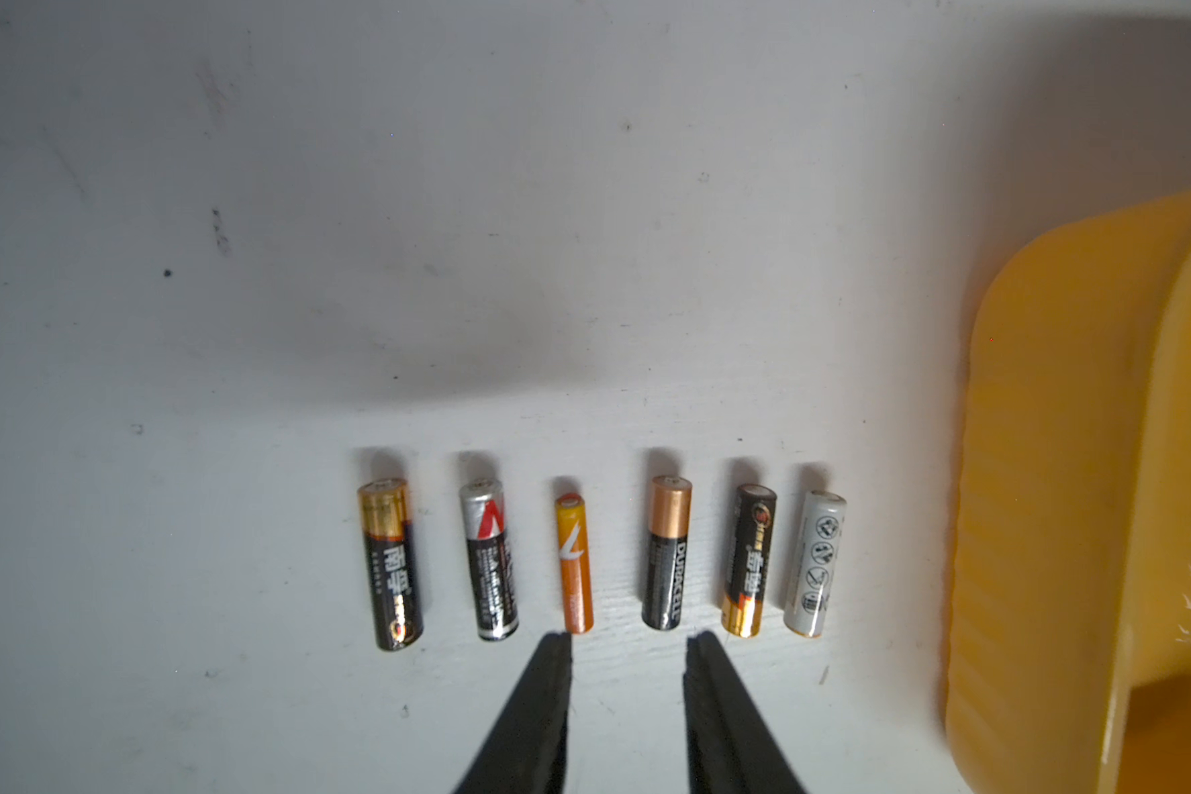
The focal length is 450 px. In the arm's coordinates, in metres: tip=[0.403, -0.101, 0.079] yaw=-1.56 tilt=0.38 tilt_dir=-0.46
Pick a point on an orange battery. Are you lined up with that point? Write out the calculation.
Orange battery: at (573, 538)
Going straight down, the gripper lands at: (600, 524)
Offset right in the image ~ -0.010 m
Offset up in the image ~ 0.000 m
Image right, in the arm's axes = (cos(yaw), sin(yaw)) = (cos(-1.56), sin(-1.56)) = (0.011, -1.000)
Image up, in the arm's axes = (-sin(yaw), cos(yaw)) = (1.000, 0.011)
Move = offset right * image right + offset up * image up = -0.010 * (0.011, -1.000) + 0.000 * (1.000, 0.011) = (0.000, 0.010) m
New position = tip + move = (0.403, -0.101) + (0.000, 0.010) = (0.403, -0.091) m
Length of the move = sqrt(0.000**2 + 0.010**2) = 0.010 m
Lined up (within 0.02 m)? 0.010 < 0.02, so yes
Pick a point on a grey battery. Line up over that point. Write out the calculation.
Grey battery: at (824, 507)
Going straight down, the gripper lands at: (600, 524)
Offset right in the image ~ 0.077 m
Offset up in the image ~ 0.005 m
Image right, in the arm's axes = (cos(yaw), sin(yaw)) = (cos(-1.56), sin(-1.56)) = (0.011, -1.000)
Image up, in the arm's axes = (-sin(yaw), cos(yaw)) = (1.000, 0.011)
Move = offset right * image right + offset up * image up = 0.077 * (0.011, -1.000) + 0.005 * (1.000, 0.011) = (0.006, -0.077) m
New position = tip + move = (0.403, -0.101) + (0.006, -0.077) = (0.409, -0.178) m
Length of the move = sqrt(0.006**2 + (-0.077)**2) = 0.077 m
Lined up before the move (within 0.02 m)? 0.077 >= 0.02, so no
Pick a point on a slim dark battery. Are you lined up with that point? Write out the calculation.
Slim dark battery: at (385, 496)
Going straight down, the gripper lands at: (600, 524)
Offset right in the image ~ -0.066 m
Offset up in the image ~ 0.018 m
Image right, in the arm's axes = (cos(yaw), sin(yaw)) = (cos(-1.56), sin(-1.56)) = (0.011, -1.000)
Image up, in the arm's axes = (-sin(yaw), cos(yaw)) = (1.000, 0.011)
Move = offset right * image right + offset up * image up = -0.066 * (0.011, -1.000) + 0.018 * (1.000, 0.011) = (0.017, 0.066) m
New position = tip + move = (0.403, -0.101) + (0.017, 0.066) = (0.420, -0.035) m
Length of the move = sqrt(0.017**2 + 0.066**2) = 0.068 m
Lined up (within 0.02 m)? 0.068 >= 0.02, so no
